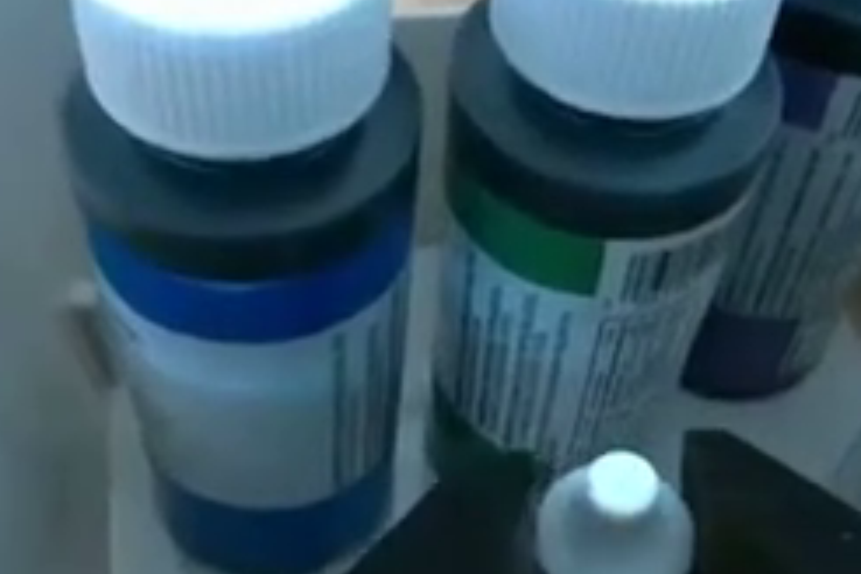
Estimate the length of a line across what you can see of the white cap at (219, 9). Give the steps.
Actual span: about 2.6 cm
Edge pixels: (76, 12), (391, 6)
Span in the image = sqrt((391 - 76)^2 + (12 - 6)^2) = 315 px
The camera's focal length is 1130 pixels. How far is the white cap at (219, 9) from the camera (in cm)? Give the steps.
Distance = focal length * actual span / span in the image = 1130 * 2.6 / 315 = 9.3 cm
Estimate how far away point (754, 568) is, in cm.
8.3
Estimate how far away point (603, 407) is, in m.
0.137
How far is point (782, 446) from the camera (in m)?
0.179
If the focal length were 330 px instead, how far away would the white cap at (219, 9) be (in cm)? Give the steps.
Distance = focal length * actual span / span in the image = 330 * 2.6 / 315 = 2.7 cm
